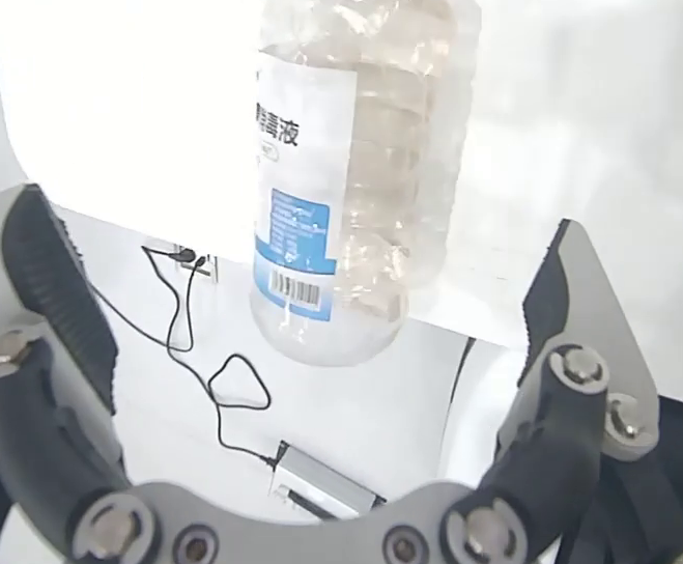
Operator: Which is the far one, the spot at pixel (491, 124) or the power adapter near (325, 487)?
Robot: The power adapter near (325, 487).
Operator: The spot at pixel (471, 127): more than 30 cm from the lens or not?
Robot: No.
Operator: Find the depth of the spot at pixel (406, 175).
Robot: It's roughly 17.2 cm from the lens.
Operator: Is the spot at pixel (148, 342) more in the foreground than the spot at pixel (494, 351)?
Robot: No.
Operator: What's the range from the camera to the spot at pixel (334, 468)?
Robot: I'd estimate 126.6 cm.
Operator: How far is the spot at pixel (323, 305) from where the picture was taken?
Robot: It's roughly 18.4 cm from the lens.
